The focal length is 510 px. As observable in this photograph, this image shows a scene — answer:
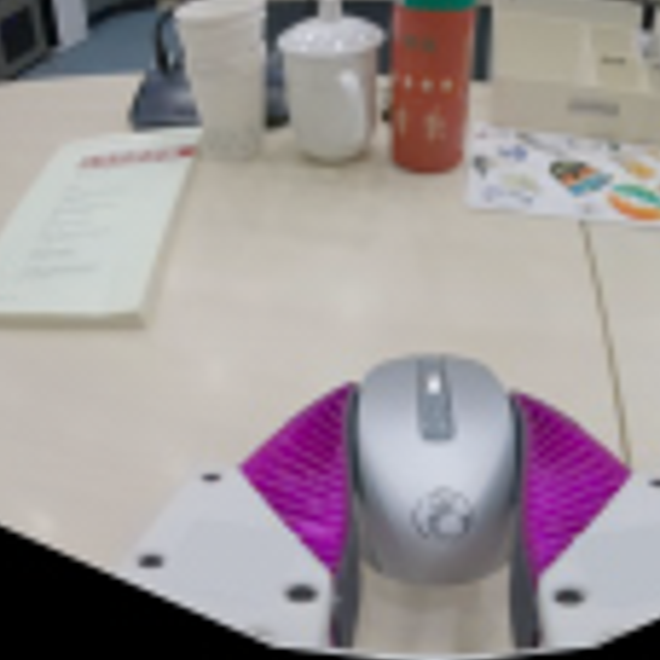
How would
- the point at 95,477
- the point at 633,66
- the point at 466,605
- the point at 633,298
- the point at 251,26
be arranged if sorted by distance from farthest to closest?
1. the point at 633,66
2. the point at 251,26
3. the point at 633,298
4. the point at 95,477
5. the point at 466,605

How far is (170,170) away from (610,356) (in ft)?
1.247

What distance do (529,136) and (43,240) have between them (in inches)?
18.18

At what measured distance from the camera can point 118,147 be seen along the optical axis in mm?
463

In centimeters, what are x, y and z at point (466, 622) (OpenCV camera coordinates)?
(4.9, 13.2, 18.7)

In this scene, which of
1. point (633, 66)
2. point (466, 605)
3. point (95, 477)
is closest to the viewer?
point (466, 605)

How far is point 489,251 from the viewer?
34.0 centimetres

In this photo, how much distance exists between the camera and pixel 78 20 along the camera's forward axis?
3.329 metres

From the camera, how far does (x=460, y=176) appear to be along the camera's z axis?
15.95 inches

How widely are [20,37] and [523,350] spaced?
4.325 meters

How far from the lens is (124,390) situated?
28.5 centimetres

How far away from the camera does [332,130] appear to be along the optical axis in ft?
1.279

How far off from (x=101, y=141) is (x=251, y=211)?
0.223 m

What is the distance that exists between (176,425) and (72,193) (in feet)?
0.882

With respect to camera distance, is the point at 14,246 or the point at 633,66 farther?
the point at 633,66

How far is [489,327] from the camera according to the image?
0.972ft

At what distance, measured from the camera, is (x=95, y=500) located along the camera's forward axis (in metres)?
0.237

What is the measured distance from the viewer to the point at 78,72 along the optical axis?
2826mm

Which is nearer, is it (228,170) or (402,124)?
(402,124)

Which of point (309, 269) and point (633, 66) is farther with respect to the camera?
point (633, 66)

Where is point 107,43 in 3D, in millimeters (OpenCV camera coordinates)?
(-1892, -2063, 3250)

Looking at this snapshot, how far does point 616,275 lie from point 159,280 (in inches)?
12.62

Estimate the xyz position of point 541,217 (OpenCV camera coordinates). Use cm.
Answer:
(16.2, -8.4, 36.0)
